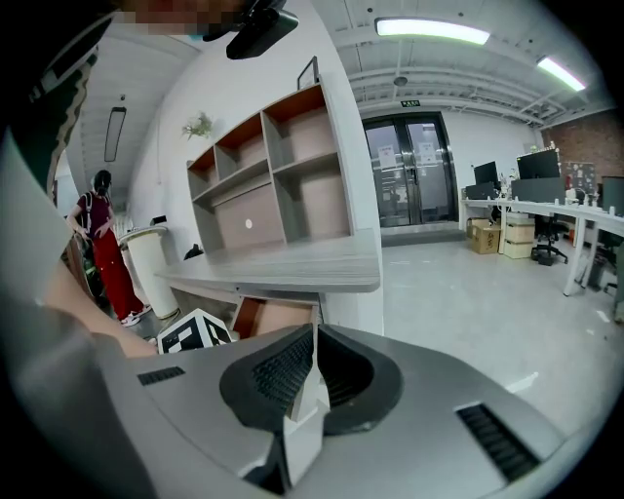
Please report the distance between the lens and the bench near <292, 265>. A rough figure will do.
27cm.

Please report the distance between the lens and pixel <387, 224>. A rough figure will do.
270cm.

Please report the distance between the lens and pixel <315, 317>. A rough figure will do.
24cm.

